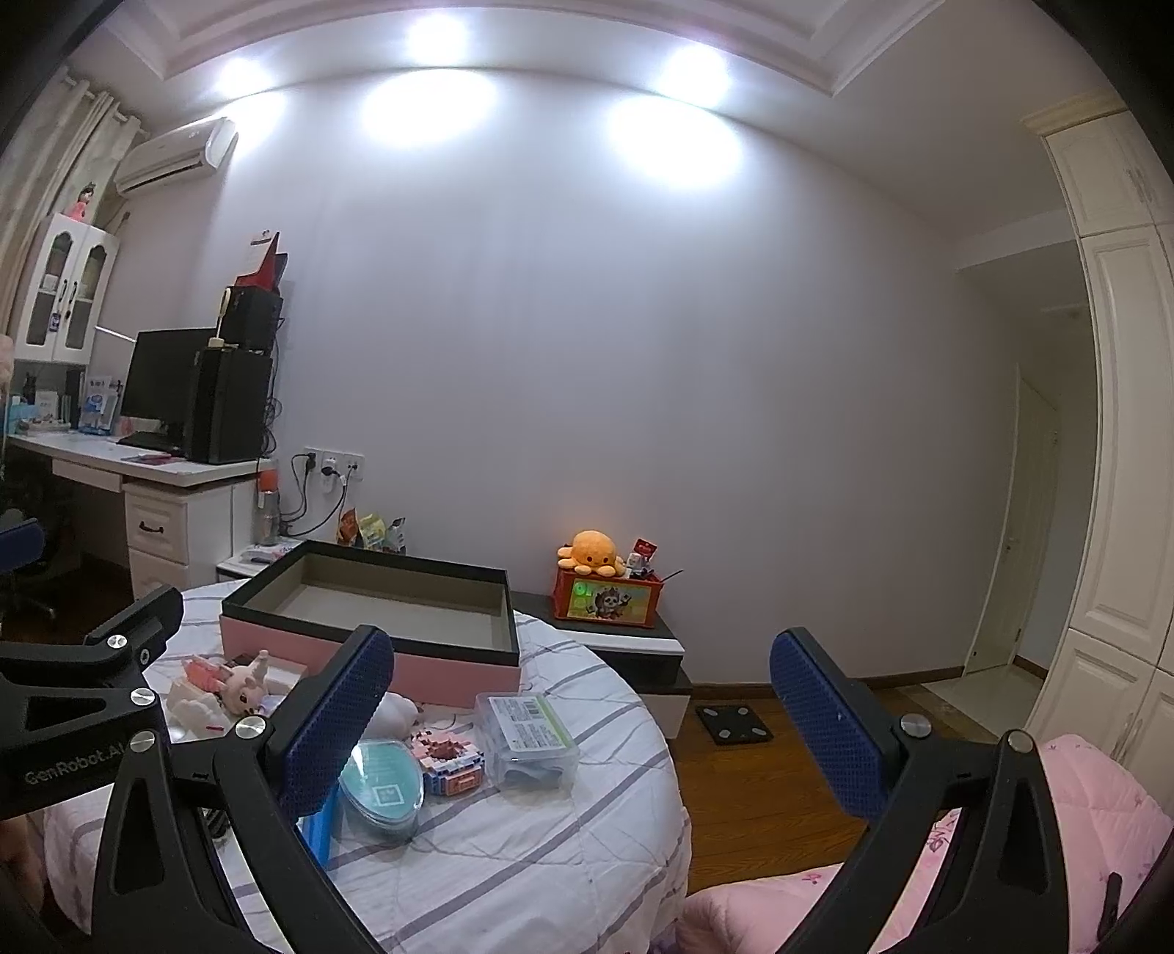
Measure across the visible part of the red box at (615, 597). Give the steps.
Real size ≈ 32.9 cm
Edge pixels: (554, 592), (656, 601)
Size in pixels = √((656 - 554)² + (601 - 592)²) = 102 px
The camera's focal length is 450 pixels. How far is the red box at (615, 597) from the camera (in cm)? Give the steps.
Depth = focal length × real size / size in pixels = 450 × 32.9 / 102 = 145.1 cm
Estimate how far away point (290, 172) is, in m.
1.215
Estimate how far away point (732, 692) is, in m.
1.741
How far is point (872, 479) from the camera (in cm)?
170.6
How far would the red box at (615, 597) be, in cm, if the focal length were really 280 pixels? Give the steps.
Depth = focal length × real size / size in pixels = 280 × 32.9 / 102 = 90.3 cm
